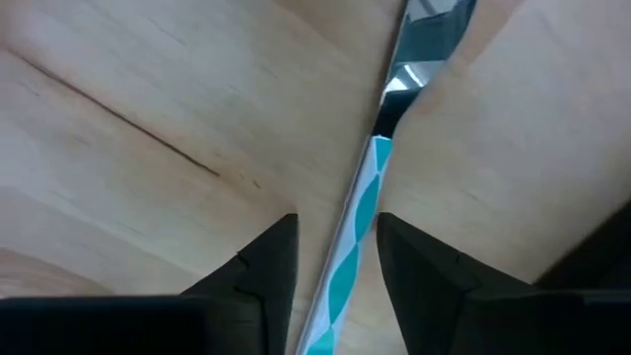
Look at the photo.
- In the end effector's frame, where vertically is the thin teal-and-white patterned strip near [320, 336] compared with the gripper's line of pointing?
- 5.0 centimeters down.
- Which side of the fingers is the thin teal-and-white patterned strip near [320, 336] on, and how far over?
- 0.8 centimeters left.
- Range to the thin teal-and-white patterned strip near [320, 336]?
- 12.8 centimeters.
